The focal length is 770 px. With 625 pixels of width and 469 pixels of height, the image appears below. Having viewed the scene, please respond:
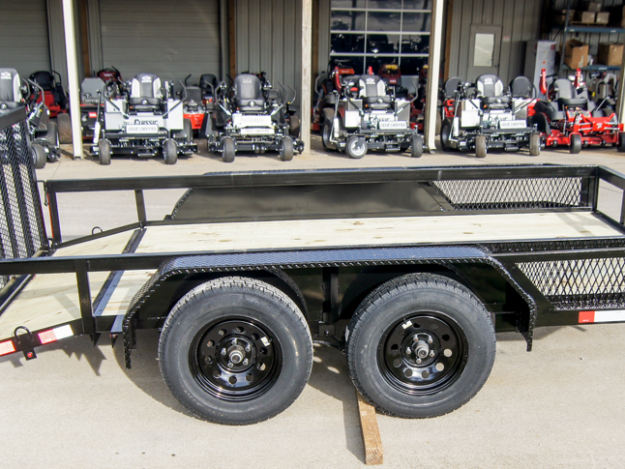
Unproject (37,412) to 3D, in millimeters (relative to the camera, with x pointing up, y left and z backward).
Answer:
(-941, 1450, -4104)

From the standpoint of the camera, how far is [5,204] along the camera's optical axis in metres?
4.65

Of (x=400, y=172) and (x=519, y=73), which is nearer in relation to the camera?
(x=400, y=172)

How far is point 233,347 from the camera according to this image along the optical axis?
12.3 ft

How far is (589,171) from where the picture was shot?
5.49m

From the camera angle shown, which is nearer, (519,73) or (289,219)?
(289,219)

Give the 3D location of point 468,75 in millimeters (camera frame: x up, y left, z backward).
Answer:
(3836, -3796, -18856)

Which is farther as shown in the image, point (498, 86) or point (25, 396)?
point (498, 86)

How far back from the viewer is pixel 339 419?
397 cm

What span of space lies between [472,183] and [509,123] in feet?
26.8

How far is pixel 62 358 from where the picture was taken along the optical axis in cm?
479

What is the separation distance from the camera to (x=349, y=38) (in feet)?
60.1

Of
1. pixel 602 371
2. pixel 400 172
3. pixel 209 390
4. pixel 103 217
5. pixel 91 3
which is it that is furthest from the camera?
pixel 91 3

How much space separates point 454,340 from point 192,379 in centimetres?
130

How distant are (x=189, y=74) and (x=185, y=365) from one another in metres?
14.5

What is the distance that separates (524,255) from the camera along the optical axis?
12.1ft

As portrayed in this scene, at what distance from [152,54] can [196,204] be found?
12731 millimetres

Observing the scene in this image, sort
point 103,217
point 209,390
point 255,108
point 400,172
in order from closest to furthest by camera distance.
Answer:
point 209,390 → point 400,172 → point 103,217 → point 255,108

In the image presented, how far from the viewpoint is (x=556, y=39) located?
18.9 metres

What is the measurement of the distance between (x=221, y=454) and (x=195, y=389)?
1.09ft

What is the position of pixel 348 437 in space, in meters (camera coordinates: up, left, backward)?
(-1.01, -0.18, -3.78)

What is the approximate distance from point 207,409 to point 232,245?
4.15ft

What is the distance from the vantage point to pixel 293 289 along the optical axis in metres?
3.82
